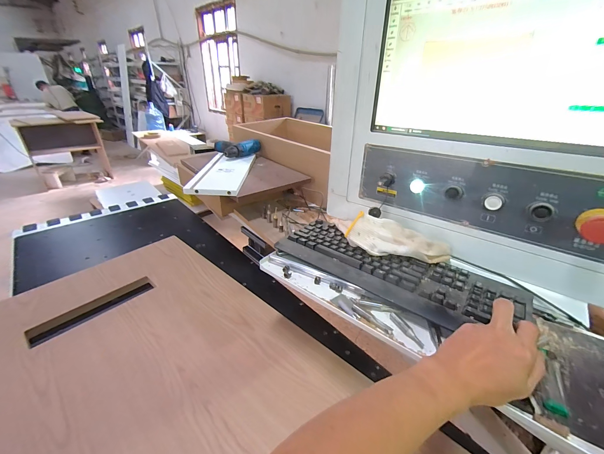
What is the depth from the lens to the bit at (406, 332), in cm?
40.9
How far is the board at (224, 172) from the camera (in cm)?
90.6
